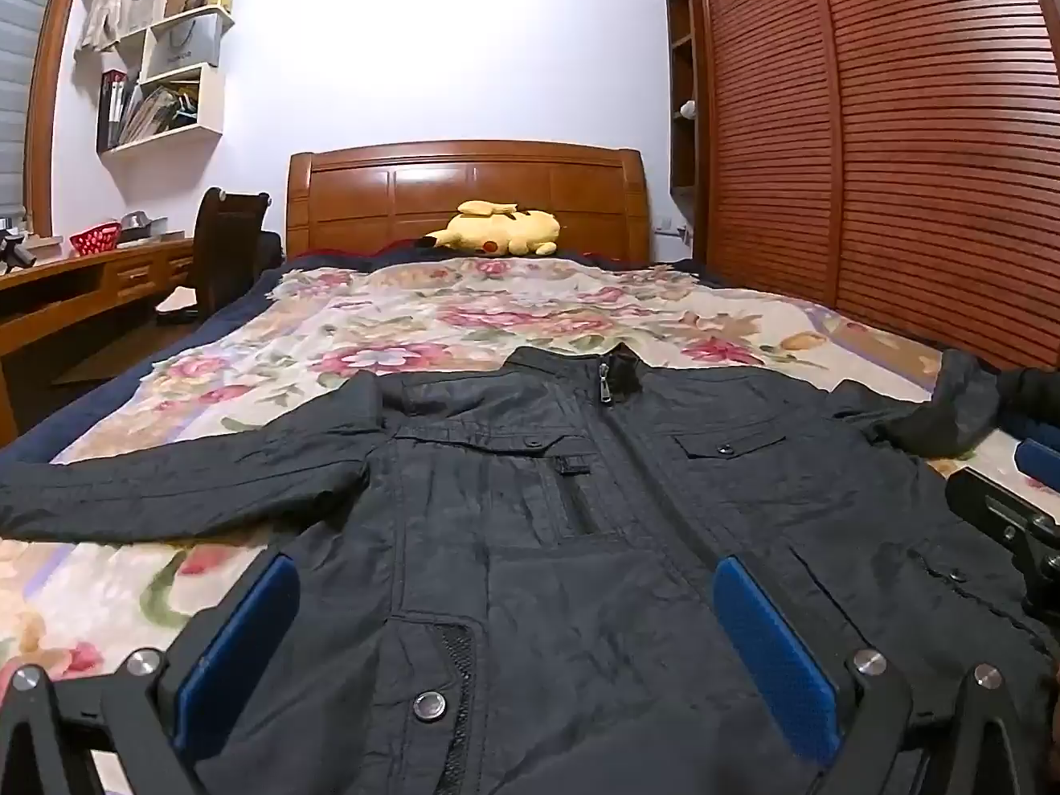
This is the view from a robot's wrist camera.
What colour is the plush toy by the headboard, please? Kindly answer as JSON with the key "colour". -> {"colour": "yellow"}
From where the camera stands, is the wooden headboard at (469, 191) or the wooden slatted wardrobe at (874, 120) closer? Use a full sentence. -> Comparing the wooden headboard at (469, 191) and the wooden slatted wardrobe at (874, 120), the smaller distance from the camera belongs to the wooden slatted wardrobe.
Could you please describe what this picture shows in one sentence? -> A robot gripper with blue pads is over a dark jacket spread out on a bed with a floral cover, in a bedroom with a desk, shelves and a slatted wardrobe.
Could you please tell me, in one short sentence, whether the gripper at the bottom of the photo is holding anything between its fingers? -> The gripper is open and doesn't appear to be holding anything.
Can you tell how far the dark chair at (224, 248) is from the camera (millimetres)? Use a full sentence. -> The camera sees the dark chair at (224, 248) at a depth of 1145 mm.
